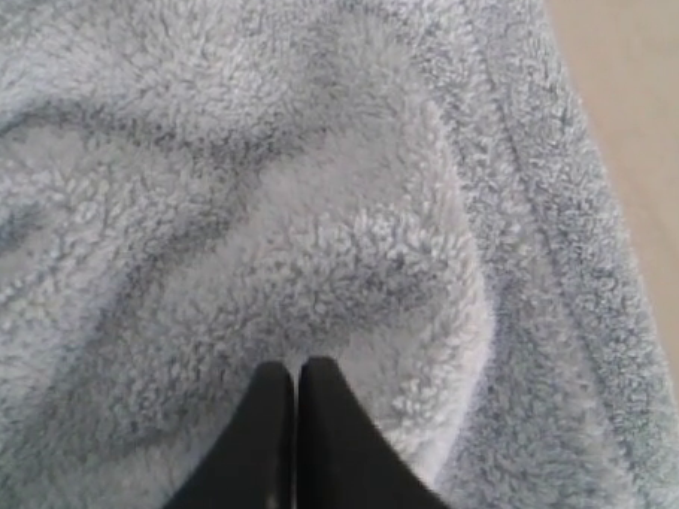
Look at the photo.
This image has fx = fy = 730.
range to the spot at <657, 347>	172 millimeters
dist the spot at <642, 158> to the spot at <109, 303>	124 millimeters
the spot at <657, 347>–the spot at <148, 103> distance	127 millimeters
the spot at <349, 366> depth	151 millimeters
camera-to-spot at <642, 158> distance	173 millimeters
